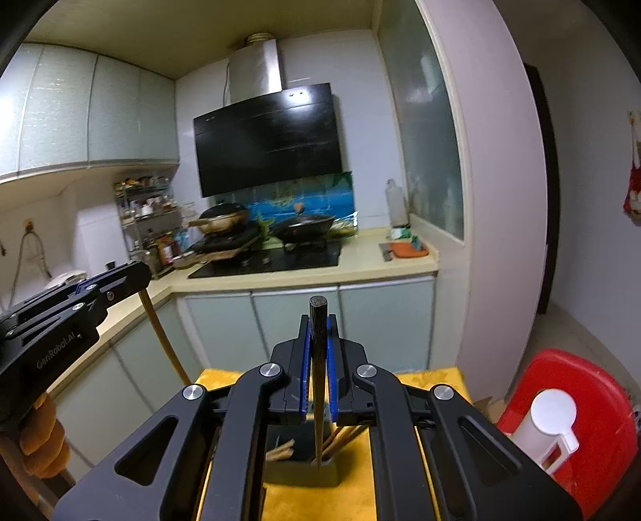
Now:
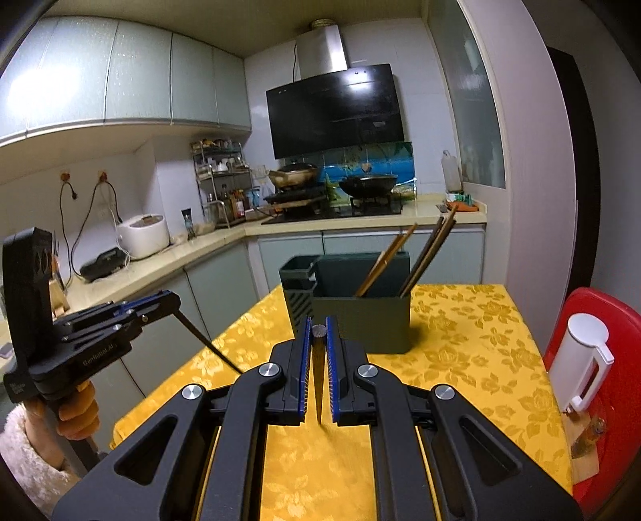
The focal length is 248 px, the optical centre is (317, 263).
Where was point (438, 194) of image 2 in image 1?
[381, 229]
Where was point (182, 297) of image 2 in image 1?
[113, 372]
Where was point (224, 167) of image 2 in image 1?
[150, 209]
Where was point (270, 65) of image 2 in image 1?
[201, 87]
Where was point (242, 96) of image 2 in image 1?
[170, 124]
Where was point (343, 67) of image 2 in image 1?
[278, 88]
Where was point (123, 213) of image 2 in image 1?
[51, 266]
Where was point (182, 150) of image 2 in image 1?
[106, 192]
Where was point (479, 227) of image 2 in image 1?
[429, 275]
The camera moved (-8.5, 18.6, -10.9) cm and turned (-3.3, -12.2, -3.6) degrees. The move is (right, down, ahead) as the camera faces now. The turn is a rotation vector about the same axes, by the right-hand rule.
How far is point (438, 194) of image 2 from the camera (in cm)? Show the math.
Same point in image 1: (381, 229)
Lens distortion: too large to triangulate
Estimated depth ≈ 138.9 cm
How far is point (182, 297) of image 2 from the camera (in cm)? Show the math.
Same point in image 1: (113, 372)
Lens distortion: too large to triangulate
Estimated depth ≈ 89.8 cm
